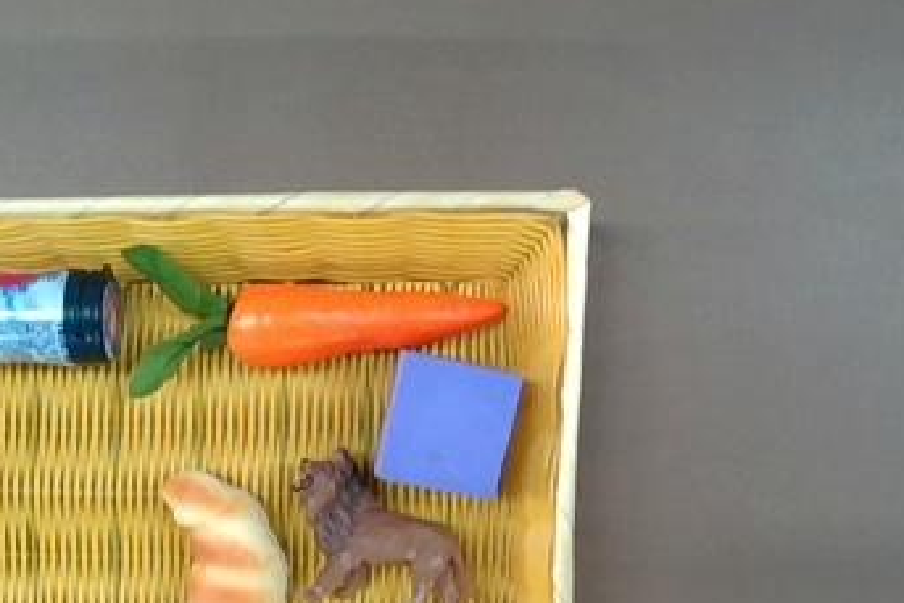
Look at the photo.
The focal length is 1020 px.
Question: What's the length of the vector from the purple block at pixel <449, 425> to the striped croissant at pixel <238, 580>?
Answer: I'd say 13.6 cm.

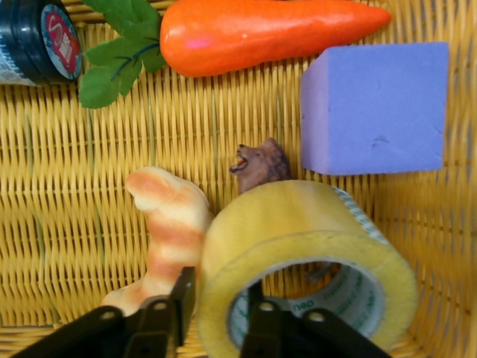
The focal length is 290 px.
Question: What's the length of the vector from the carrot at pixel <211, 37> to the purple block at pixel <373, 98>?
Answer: I'd say 9.4 cm.

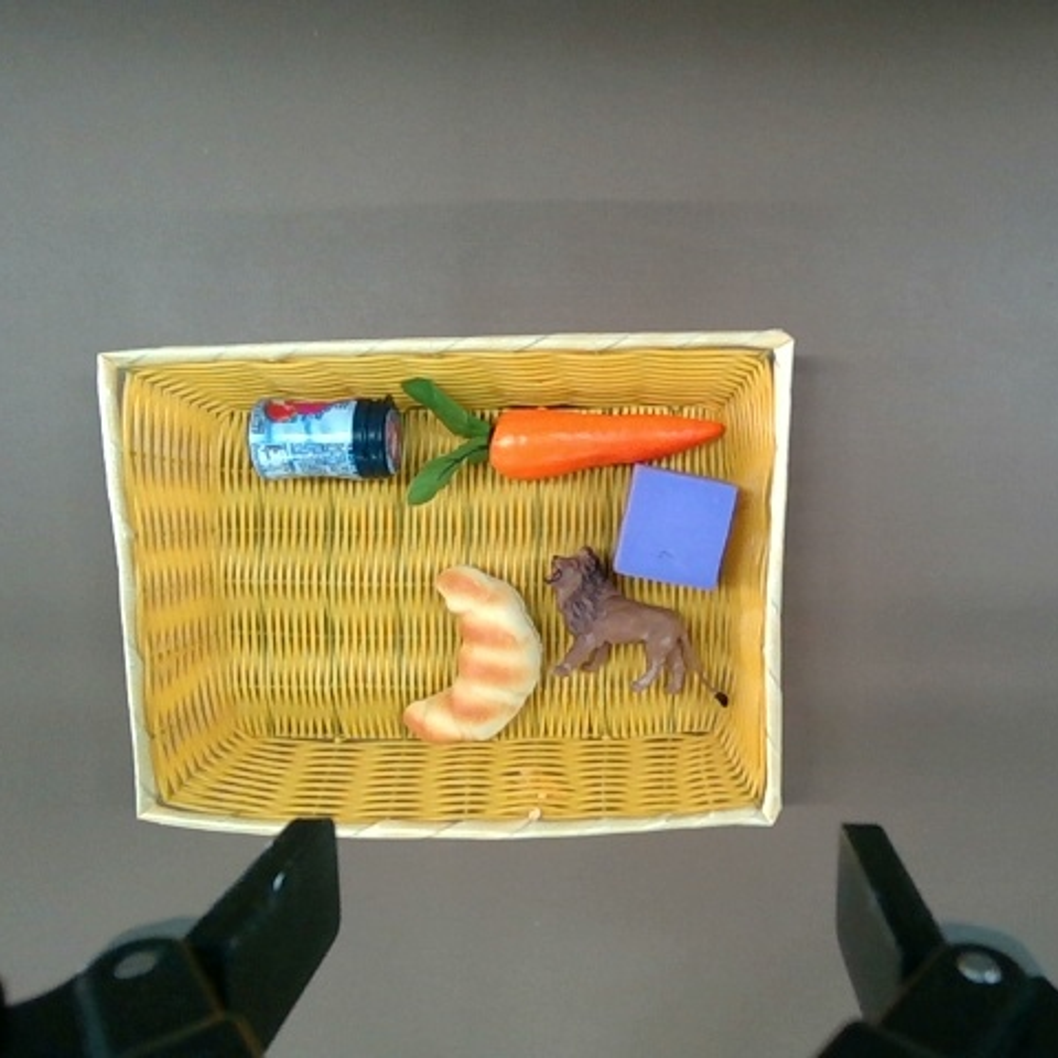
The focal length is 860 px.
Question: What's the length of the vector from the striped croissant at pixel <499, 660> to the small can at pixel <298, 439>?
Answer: I'd say 17.5 cm.

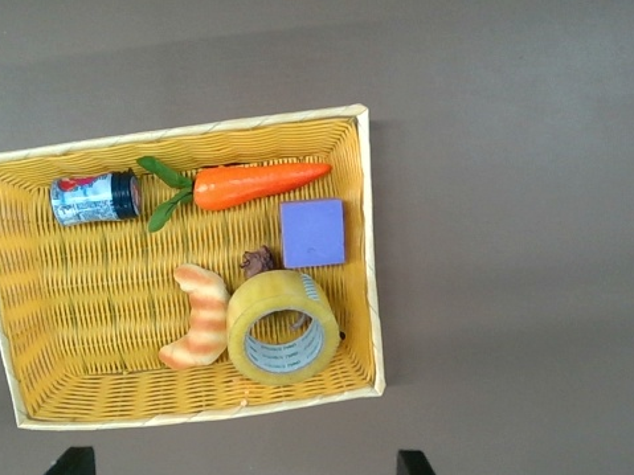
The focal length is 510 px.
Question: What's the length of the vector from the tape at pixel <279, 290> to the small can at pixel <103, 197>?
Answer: I'd say 19.5 cm.

